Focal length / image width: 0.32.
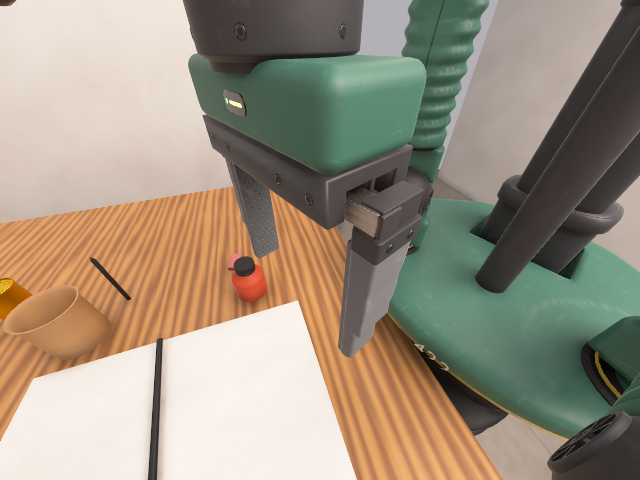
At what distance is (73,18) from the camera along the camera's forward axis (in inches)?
34.79

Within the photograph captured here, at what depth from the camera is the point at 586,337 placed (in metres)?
0.338

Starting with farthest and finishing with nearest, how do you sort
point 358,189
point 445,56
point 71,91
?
point 71,91
point 445,56
point 358,189

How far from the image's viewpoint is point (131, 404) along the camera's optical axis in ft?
1.179

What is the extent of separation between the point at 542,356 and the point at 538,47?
7.504ft

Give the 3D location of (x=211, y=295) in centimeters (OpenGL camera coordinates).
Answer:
(-24.2, -12.4, -51.6)

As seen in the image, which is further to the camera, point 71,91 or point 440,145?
point 71,91

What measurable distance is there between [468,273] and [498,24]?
2.443 m

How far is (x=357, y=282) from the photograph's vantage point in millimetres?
101

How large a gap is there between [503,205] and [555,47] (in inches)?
77.29

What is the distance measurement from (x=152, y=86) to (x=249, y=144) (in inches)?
55.02

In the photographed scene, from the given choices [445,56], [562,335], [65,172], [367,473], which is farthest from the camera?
[65,172]

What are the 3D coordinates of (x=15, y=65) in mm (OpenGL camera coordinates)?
(-1193, 684, -907)

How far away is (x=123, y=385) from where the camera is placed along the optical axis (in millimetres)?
379

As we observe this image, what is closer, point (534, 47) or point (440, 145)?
point (440, 145)

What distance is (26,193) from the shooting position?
3.817 feet

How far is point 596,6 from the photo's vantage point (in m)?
1.314

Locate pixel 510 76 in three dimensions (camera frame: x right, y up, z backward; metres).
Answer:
(1.465, 1.258, -1.780)

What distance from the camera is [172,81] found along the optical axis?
3.564 ft

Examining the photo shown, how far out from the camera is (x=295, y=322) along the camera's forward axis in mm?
462

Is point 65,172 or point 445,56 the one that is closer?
point 445,56

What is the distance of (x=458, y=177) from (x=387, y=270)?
2791 mm

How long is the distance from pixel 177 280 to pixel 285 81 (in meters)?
0.602
